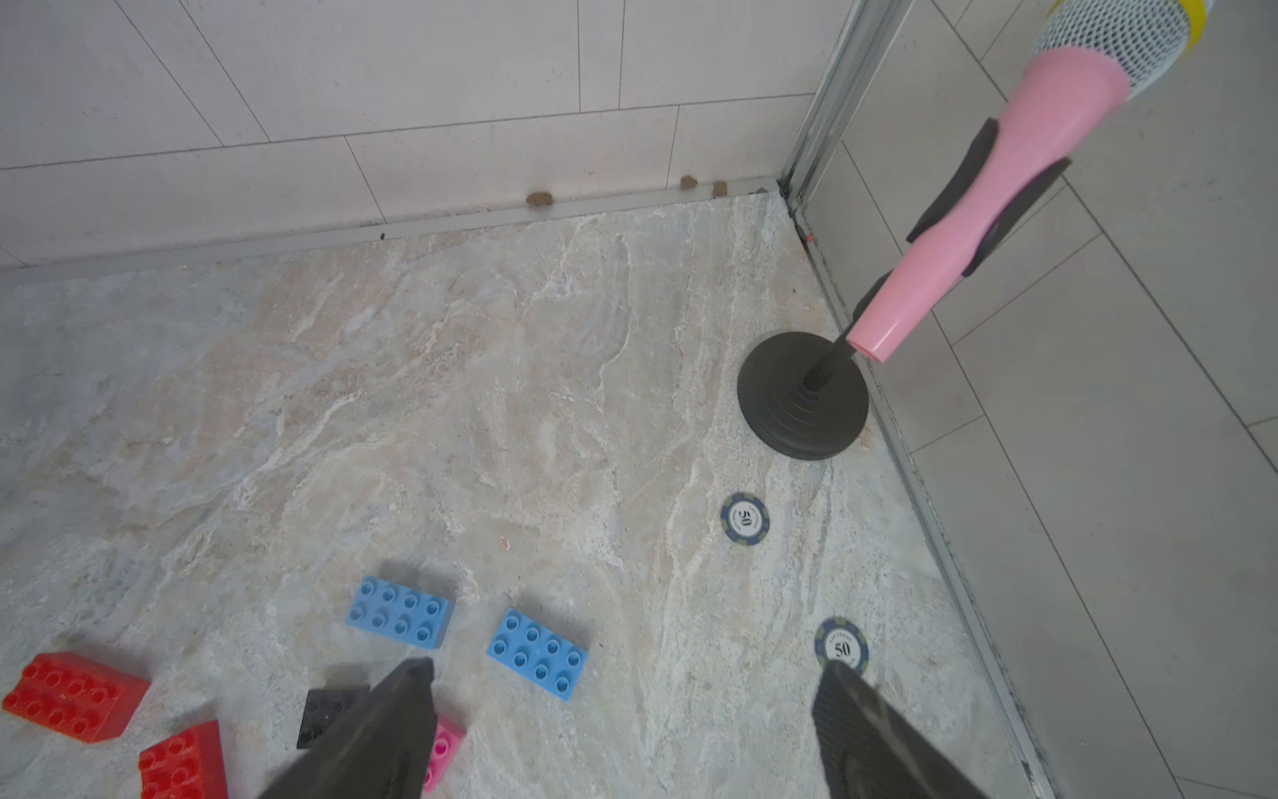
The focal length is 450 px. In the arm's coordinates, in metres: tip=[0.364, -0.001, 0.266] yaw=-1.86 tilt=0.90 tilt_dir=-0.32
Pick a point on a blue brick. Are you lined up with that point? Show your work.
Blue brick: at (526, 647)
Where the gripper would land if lowered vertically: (608, 656)
Offset right in the picture: about -0.057 m
Offset up in the picture: about 0.005 m
Picture right, in the arm's axes = (cos(yaw), sin(yaw)) = (cos(-1.86), sin(-1.86)) = (-0.285, -0.958)
Picture up, in the arm's axes = (-sin(yaw), cos(yaw)) = (0.958, -0.285)
Move = offset right * picture right + offset up * picture up = -0.057 * (-0.285, -0.958) + 0.005 * (0.958, -0.285) = (0.021, 0.053) m
Goal = tip + move = (0.364, -0.001) + (0.021, 0.053) = (0.385, 0.052) m
Distance to move = sqrt(0.021^2 + 0.053^2) = 0.057 m
Lined up (within 0.02 m)? 0.057 >= 0.02, so no
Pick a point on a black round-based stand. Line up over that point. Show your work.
Black round-based stand: at (801, 384)
Where the gripper would land if lowered vertically: (608, 656)
Offset right in the picture: about 0.163 m
Offset up in the picture: about 0.201 m
Picture right, in the arm's axes = (cos(yaw), sin(yaw)) = (cos(-1.86), sin(-1.86)) = (-0.285, -0.958)
Picture up, in the arm's axes = (-sin(yaw), cos(yaw)) = (0.958, -0.285)
Move = offset right * picture right + offset up * picture up = 0.163 * (-0.285, -0.958) + 0.201 * (0.958, -0.285) = (0.146, -0.213) m
Goal = tip + move = (0.364, -0.001) + (0.146, -0.213) = (0.510, -0.214) m
Distance to move = sqrt(0.146^2 + (-0.213)^2) = 0.258 m
Lined up before the move (within 0.02 m)? 0.258 >= 0.02, so no
